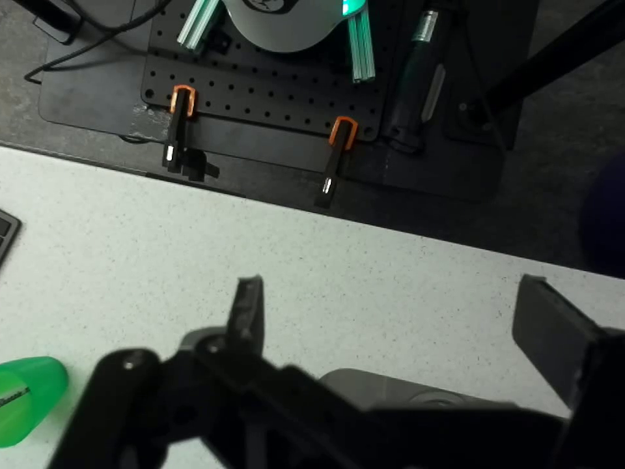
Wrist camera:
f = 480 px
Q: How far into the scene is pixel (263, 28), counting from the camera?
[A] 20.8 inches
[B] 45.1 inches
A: [A]
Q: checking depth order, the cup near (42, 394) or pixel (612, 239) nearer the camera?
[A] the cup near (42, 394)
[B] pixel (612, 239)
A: [A]
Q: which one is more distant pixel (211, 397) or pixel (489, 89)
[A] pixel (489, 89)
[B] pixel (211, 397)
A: [A]
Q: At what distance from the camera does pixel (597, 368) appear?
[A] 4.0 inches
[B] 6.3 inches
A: [A]
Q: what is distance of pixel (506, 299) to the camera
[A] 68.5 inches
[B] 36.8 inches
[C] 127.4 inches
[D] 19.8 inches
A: [D]
